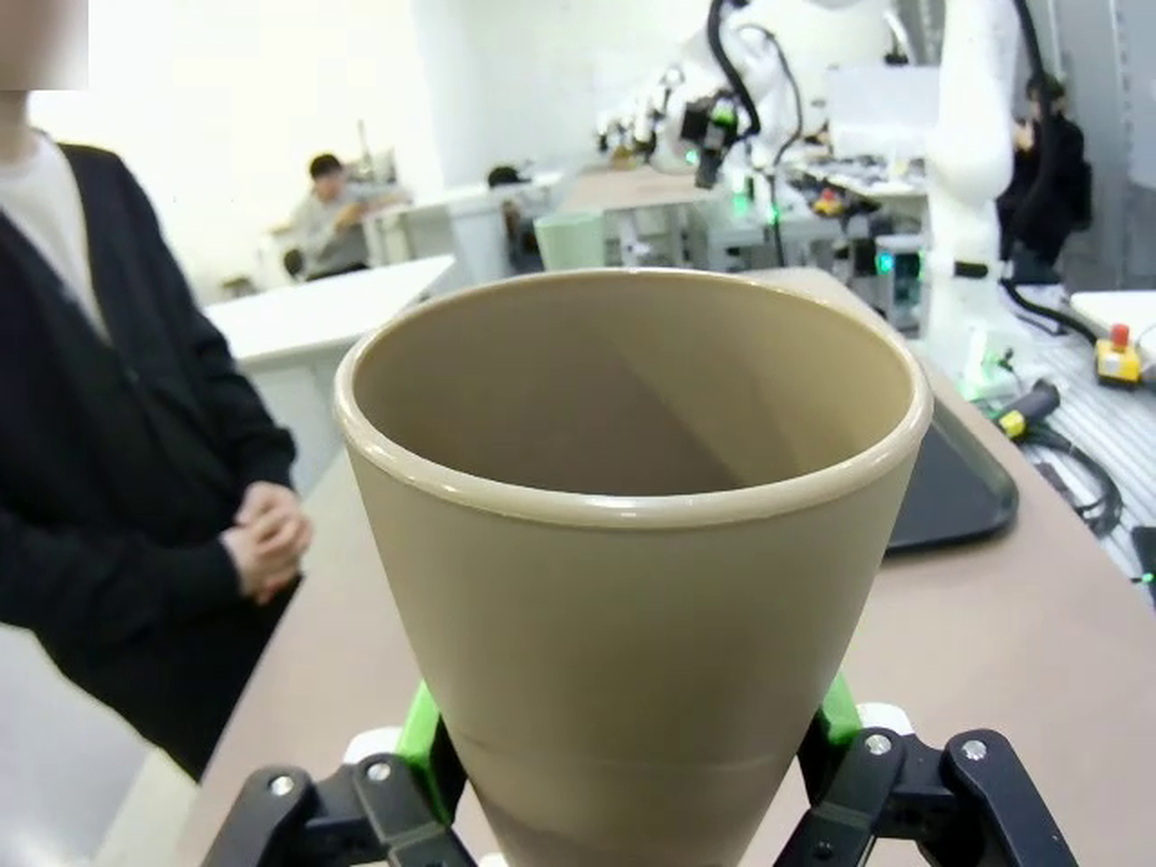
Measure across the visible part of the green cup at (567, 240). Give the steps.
True size ≈ 8.4 cm
Edge pixels: (538, 243), (605, 237)
Size in pixels = sqrt((605 - 538)^2 + (243 - 237)^2) = 67 px
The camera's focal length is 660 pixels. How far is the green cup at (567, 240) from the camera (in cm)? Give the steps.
Depth = focal length * true size / size in pixels = 660 * 8.4 / 67 = 82.7 cm
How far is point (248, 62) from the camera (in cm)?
326.2
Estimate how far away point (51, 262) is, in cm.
44.4
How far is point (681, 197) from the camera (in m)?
2.05
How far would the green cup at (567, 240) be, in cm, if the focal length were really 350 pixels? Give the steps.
Depth = focal length * true size / size in pixels = 350 * 8.4 / 67 = 43.9 cm
